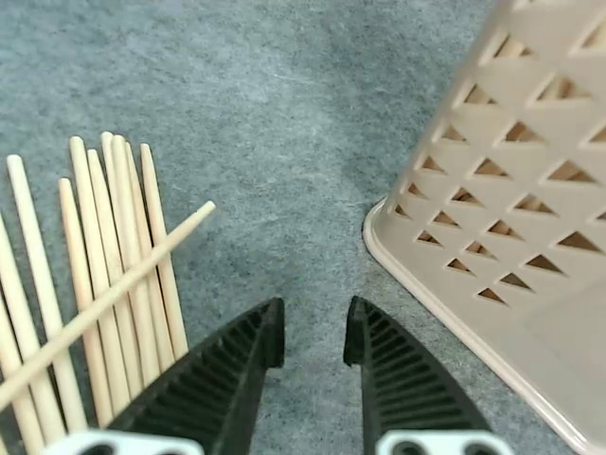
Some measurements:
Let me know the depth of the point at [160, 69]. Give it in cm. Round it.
Estimated at 23 cm.
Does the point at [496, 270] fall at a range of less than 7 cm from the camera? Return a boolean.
false
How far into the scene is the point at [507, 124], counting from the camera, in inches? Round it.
4 in or so.
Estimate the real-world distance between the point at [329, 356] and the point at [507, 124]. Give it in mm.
They're about 108 mm apart.
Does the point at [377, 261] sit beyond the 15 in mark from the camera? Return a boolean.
false
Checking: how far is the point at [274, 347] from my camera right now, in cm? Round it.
About 12 cm.
